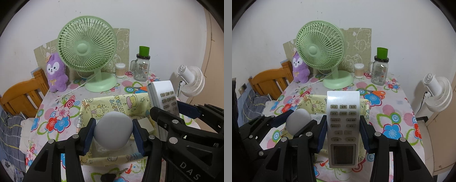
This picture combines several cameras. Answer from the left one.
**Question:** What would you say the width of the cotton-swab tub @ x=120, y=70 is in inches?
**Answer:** 2.3in

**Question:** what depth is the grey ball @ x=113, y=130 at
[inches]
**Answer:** 3.9in

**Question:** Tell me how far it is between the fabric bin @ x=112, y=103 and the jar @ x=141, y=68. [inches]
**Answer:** 11.1in

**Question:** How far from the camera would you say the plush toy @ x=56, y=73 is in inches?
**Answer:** 14.4in

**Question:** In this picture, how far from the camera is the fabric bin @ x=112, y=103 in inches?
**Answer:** 9.1in

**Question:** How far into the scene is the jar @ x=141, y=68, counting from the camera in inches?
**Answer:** 16.0in

